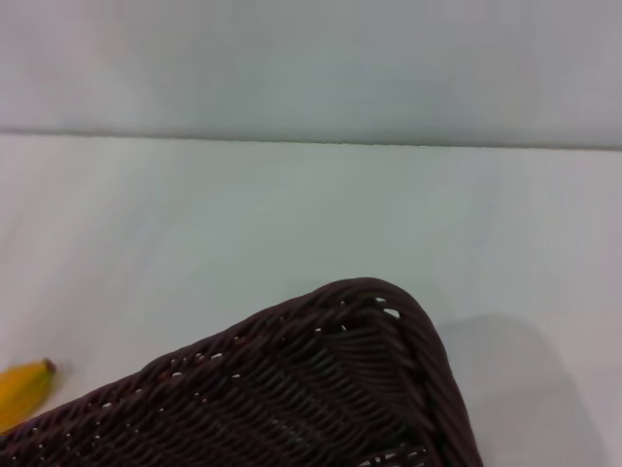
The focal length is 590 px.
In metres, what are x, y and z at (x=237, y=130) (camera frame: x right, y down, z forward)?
(-0.072, -0.094, 0.530)

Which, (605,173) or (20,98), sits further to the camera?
(20,98)

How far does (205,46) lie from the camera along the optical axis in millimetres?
447

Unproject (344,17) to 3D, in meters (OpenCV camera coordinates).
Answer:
(0.018, -0.143, 0.389)

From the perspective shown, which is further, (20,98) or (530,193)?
(20,98)

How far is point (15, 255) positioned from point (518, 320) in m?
0.41

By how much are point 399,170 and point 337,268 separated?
0.09 meters

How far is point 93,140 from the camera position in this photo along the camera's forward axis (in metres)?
0.58

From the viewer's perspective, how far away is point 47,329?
17.87 inches

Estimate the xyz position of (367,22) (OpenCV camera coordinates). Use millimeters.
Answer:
(33, -139, 389)

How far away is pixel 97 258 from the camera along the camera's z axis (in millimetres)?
485

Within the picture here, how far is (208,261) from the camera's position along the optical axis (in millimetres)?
455

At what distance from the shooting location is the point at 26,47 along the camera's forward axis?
19.36 inches

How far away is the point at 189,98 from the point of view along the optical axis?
509 mm

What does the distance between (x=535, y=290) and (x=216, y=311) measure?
21.7 cm

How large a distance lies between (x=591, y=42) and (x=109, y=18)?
336 millimetres

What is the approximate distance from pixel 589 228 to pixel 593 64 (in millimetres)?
103

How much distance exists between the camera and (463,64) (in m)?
0.40

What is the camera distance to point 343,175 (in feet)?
1.52

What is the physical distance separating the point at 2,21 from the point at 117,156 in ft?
0.47
